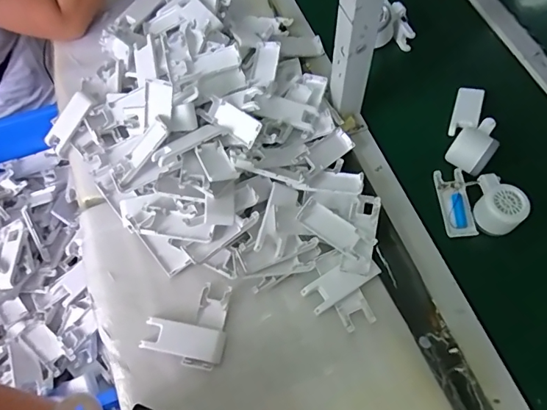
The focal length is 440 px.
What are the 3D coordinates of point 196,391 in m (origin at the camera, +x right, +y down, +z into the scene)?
(-0.092, 0.224, 0.522)

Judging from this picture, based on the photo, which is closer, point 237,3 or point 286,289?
point 286,289

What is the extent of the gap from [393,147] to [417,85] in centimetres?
14.0

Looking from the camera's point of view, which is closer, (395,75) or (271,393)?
(271,393)

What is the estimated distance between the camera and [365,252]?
57.0cm

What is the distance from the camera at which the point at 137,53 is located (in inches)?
27.81

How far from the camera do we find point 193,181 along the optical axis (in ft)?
1.860

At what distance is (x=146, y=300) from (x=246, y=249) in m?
0.148

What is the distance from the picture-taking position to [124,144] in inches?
25.00

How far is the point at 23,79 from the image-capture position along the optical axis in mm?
867

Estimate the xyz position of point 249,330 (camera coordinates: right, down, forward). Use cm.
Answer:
(-3.0, 16.0, 55.4)

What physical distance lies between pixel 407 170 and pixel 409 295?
193 millimetres

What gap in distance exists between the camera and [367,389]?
50.8 cm

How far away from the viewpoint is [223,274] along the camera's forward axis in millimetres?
578

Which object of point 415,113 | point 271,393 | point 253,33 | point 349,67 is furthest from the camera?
point 253,33

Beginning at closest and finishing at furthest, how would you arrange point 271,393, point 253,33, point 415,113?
point 271,393, point 415,113, point 253,33

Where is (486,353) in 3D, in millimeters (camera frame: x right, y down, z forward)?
(263, 183, 537)

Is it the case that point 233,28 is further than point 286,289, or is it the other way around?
point 233,28

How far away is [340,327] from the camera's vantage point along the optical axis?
1.788 feet

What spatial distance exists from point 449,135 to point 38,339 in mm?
720

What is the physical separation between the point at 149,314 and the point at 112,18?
1.836ft

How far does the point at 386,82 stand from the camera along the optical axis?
0.748 m

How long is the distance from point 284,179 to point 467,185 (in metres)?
0.269
